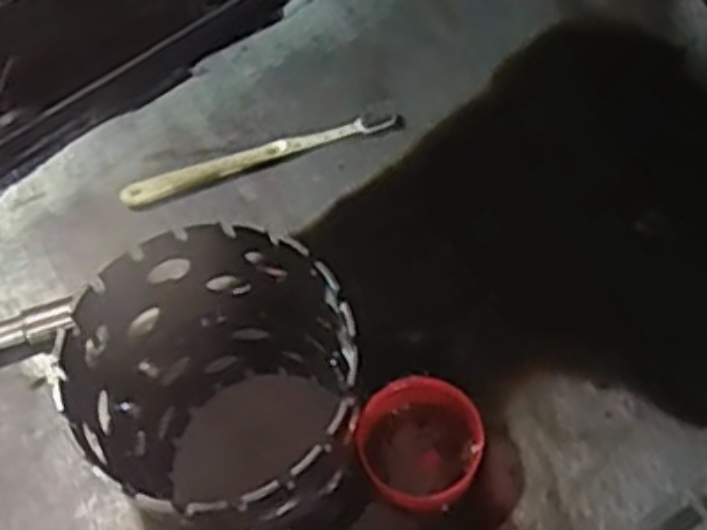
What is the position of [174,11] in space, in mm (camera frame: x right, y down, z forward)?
(-126, -178, 697)

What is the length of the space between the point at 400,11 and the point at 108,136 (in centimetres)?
21.7

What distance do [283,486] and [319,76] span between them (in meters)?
0.32

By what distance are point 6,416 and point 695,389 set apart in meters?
0.60

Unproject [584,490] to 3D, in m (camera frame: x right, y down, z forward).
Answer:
(0.129, 0.126, 0.557)

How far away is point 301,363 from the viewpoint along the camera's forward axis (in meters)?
0.68

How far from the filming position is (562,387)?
1.911 feet

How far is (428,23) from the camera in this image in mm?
685

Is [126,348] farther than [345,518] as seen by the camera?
No

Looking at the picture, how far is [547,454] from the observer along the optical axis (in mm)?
565

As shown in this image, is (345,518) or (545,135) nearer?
(345,518)

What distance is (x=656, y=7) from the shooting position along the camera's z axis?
0.72 metres

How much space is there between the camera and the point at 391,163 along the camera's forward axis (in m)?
0.65

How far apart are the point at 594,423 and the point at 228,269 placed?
0.745ft

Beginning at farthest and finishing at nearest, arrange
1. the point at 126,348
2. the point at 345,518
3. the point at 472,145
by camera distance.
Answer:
the point at 472,145, the point at 345,518, the point at 126,348

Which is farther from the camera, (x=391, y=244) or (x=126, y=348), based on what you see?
(x=391, y=244)

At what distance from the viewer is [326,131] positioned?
651 millimetres

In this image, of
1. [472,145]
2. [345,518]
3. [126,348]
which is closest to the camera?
[126,348]

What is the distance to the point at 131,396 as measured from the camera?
1.972ft

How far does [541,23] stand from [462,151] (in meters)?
0.13

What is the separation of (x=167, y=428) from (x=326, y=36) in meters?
0.29

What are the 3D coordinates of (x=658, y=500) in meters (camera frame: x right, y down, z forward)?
(0.169, 0.131, 0.554)

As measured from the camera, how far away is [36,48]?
64.8 cm
